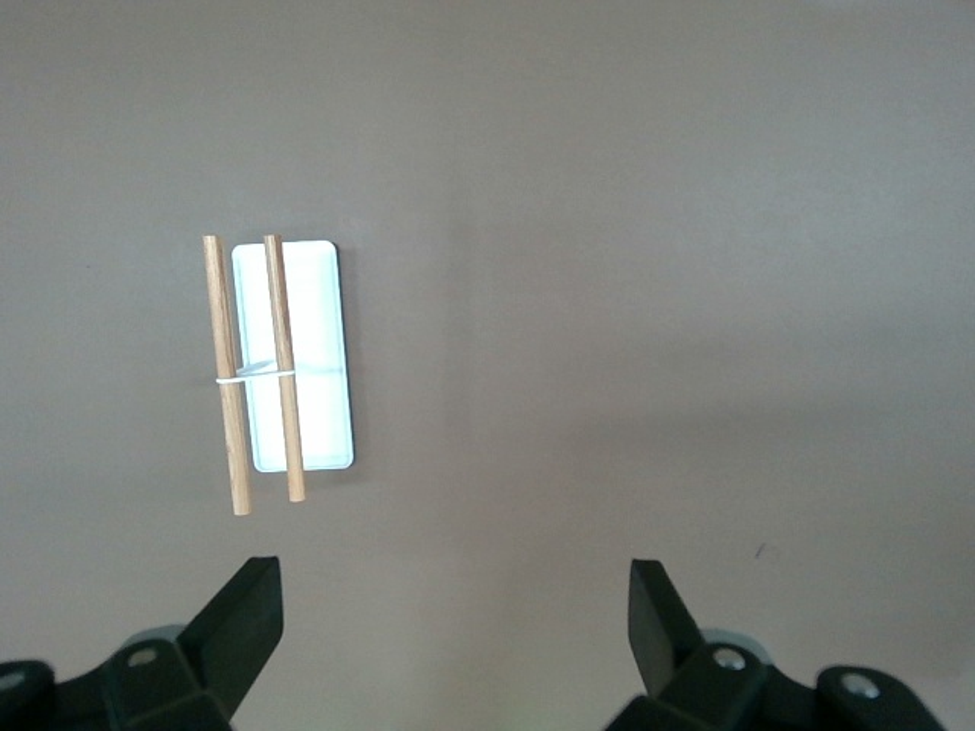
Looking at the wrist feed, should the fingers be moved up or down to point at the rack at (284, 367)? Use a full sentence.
In my own camera frame, to point at the rack at (284, 367) I have to go up.
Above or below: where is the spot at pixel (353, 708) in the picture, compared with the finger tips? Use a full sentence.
The spot at pixel (353, 708) appears below the finger tips in the picture.
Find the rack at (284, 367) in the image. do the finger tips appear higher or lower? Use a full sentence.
In the image, the finger tips appear lower than the rack at (284, 367).
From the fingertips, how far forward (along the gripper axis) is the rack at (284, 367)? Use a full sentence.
The remaining forward travel before the fingers are even with the rack at (284, 367) is 36.5cm.
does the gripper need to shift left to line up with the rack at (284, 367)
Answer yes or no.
Yes
